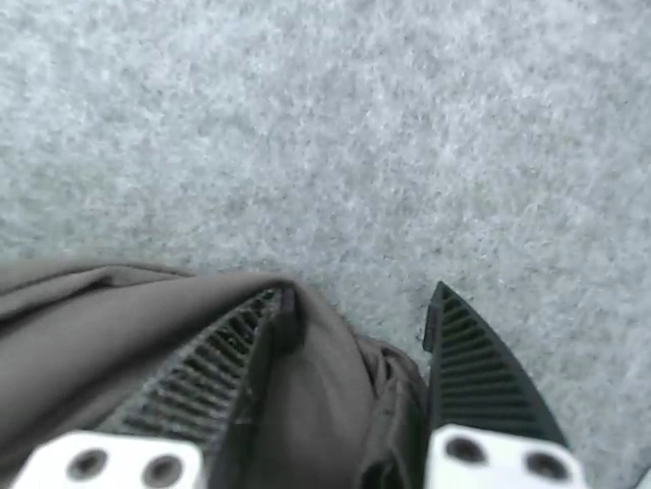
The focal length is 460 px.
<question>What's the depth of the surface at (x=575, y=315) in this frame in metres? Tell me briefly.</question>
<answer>Roughly 0.143m.</answer>
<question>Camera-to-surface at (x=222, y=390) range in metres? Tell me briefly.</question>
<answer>Looks like 0.095m.</answer>
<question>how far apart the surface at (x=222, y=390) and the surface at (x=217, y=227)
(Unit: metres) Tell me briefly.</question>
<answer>Somewhere around 0.058m.</answer>
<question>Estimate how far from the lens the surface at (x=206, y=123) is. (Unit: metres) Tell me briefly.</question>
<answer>About 0.135m.</answer>
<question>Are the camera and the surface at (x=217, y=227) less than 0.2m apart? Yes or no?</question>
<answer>Yes</answer>
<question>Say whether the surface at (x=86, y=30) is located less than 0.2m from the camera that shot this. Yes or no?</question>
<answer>Yes</answer>
